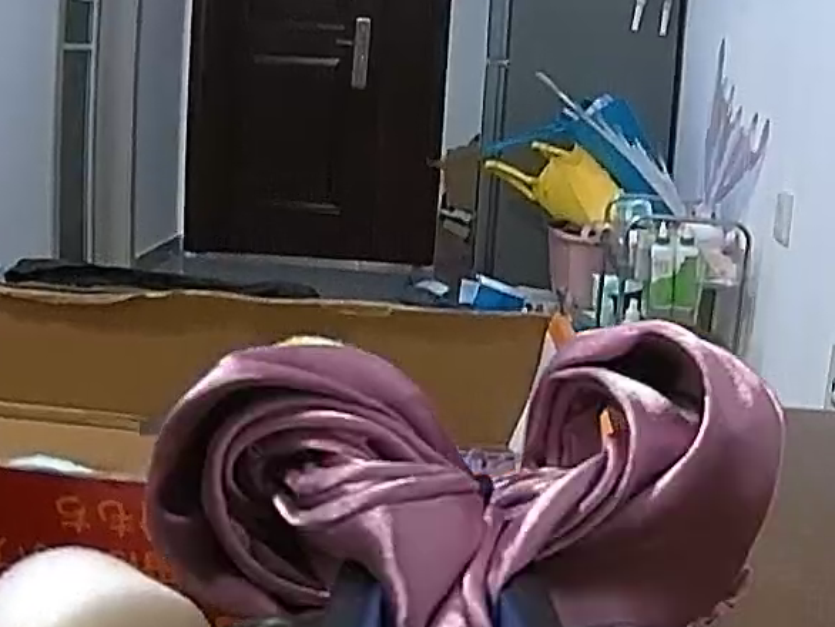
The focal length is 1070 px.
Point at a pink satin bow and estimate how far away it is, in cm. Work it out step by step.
Location: (466, 490)
Endpoints: (150, 531), (772, 502)
Apparent span = √((772 - 150)² + (531 - 502)²) = 623 px
Physical span ≈ 9.6 cm
Distance from the camera = focal length × physical span / apparent span = 1070 × 9.6 / 623 = 16.5 cm
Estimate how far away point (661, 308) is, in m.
1.98
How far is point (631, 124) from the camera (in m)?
2.71
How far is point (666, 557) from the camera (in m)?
0.15
